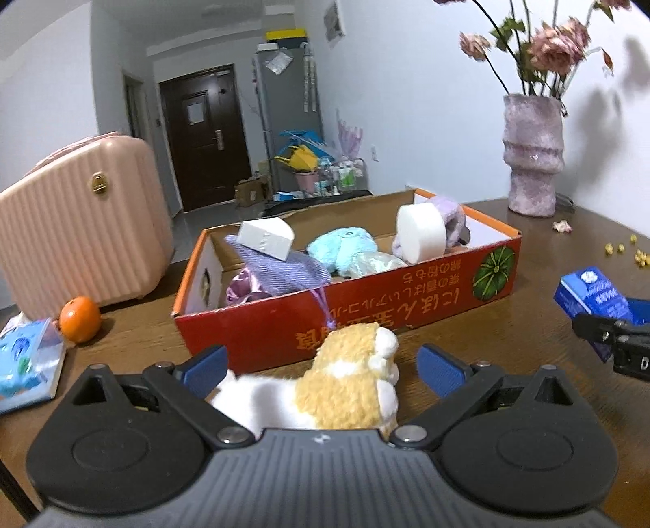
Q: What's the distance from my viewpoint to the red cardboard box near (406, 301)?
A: The depth is 24.9 cm.
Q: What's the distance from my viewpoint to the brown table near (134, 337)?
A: The depth is 30.8 cm.
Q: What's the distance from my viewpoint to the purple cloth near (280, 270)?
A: The depth is 24.6 cm.
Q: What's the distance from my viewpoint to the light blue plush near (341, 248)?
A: The depth is 37.6 cm.
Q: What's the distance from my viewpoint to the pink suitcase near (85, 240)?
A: The depth is 31.7 cm.
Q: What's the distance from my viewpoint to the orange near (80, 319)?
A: The depth is 29.1 cm.
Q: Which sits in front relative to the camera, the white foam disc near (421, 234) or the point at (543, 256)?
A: The white foam disc near (421, 234) is closer to the camera.
